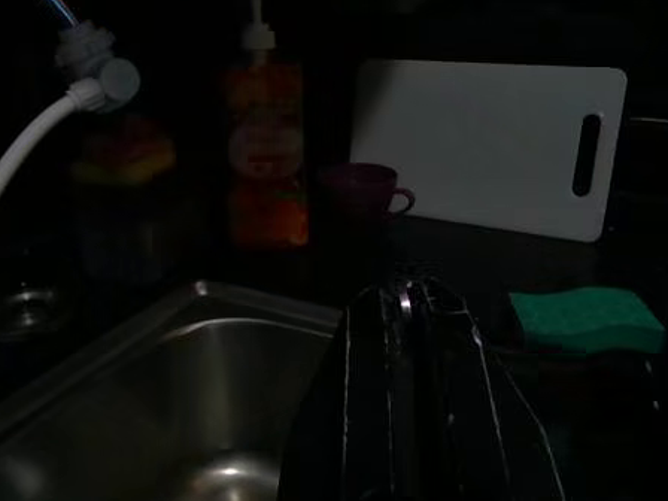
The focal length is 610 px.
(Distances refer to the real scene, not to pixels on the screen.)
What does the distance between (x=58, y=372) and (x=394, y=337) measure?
46.4 cm

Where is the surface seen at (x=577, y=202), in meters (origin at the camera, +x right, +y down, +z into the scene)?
(0.277, -0.055, 0.678)

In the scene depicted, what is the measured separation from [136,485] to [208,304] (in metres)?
0.173

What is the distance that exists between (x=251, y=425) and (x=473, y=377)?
56.2 centimetres

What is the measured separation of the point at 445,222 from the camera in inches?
28.81

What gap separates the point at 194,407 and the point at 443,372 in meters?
0.550

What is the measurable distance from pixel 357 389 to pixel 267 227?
1.878 feet

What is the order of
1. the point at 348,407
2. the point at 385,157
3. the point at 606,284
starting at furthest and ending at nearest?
the point at 385,157 → the point at 606,284 → the point at 348,407

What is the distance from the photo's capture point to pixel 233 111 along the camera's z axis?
59.7 centimetres

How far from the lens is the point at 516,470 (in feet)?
0.223

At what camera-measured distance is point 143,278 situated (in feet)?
1.936

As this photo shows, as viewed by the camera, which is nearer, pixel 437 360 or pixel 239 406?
pixel 437 360

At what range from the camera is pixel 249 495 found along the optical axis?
593 millimetres

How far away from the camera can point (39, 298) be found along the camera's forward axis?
542 mm

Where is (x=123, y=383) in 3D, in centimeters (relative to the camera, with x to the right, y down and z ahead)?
(-18.0, 11.4, 52.7)

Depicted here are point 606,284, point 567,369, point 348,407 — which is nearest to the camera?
point 348,407

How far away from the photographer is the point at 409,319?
0.093 m

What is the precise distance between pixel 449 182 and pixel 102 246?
39.9 cm

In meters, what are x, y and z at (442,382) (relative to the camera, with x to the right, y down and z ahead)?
(0.014, 0.017, 0.078)

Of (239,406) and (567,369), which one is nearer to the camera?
(567,369)

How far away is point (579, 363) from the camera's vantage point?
470mm

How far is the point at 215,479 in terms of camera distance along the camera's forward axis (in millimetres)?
599

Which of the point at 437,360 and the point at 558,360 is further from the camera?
the point at 558,360
